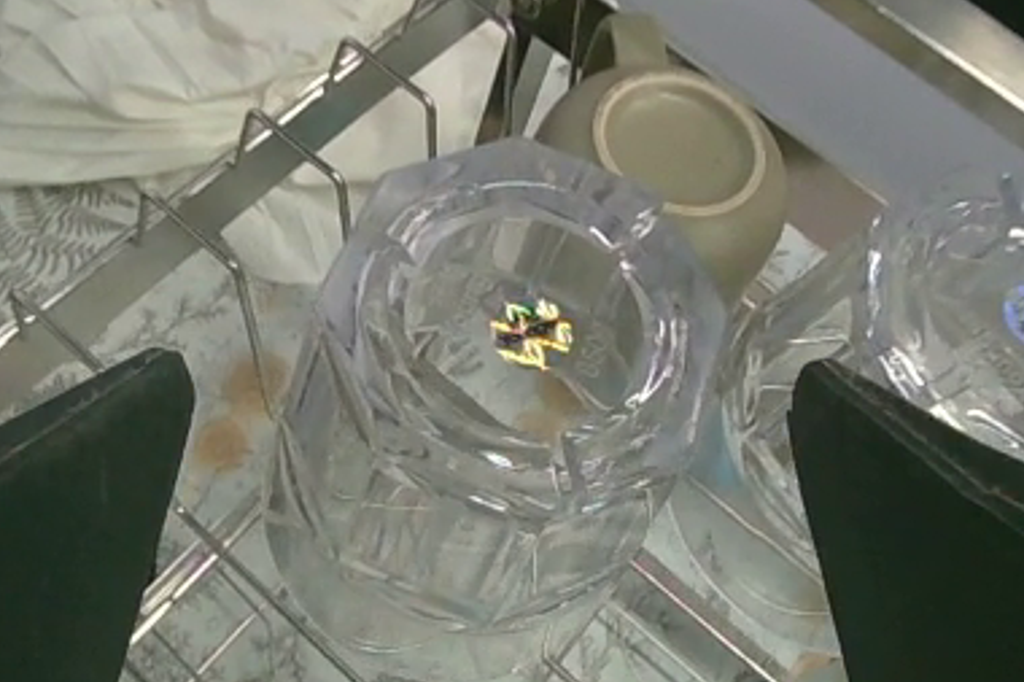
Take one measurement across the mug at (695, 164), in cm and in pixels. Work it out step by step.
Real size ≈ 5.8 cm
Endpoints: (587, 72), (777, 235)
Size in the image = √((777 - 587)² + (235 - 72)²) = 250 px
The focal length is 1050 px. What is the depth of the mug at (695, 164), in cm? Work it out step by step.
Depth = focal length · real size / size in the image = 1050 · 5.8 / 250 = 24.4 cm
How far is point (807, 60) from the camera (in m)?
0.770
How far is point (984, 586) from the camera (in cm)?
8.8
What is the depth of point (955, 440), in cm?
10.7
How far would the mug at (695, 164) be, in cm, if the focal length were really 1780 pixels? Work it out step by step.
Depth = focal length · real size / size in the image = 1780 · 5.8 / 250 = 41.3 cm
